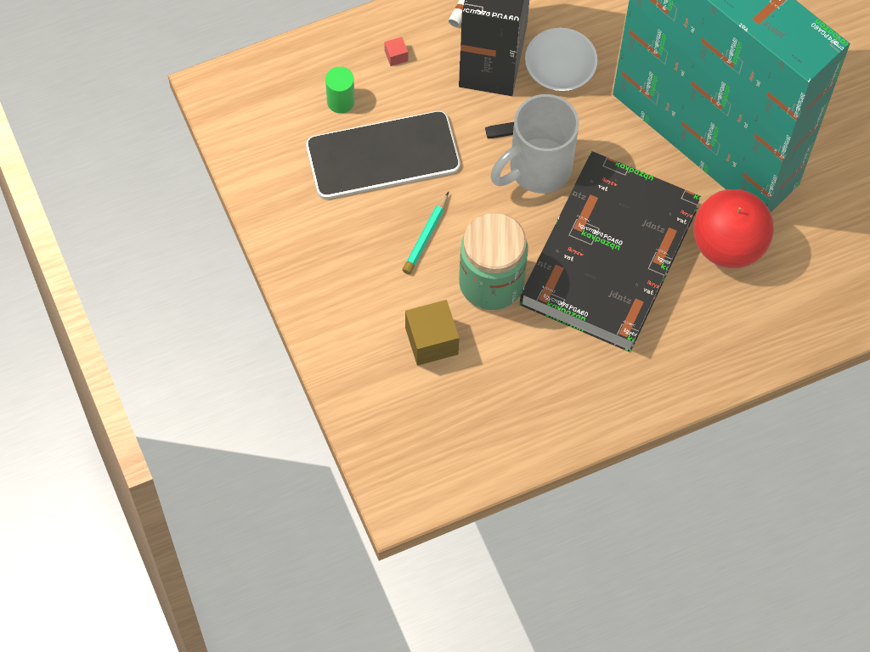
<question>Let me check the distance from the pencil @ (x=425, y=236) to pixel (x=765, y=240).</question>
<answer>Approx. 0.36 meters</answer>
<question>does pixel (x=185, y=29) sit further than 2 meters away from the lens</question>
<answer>Yes</answer>
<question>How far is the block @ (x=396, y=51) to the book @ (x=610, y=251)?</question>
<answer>Approx. 0.33 meters</answer>
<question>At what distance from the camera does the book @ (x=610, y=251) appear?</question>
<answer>Approx. 2.33 meters</answer>
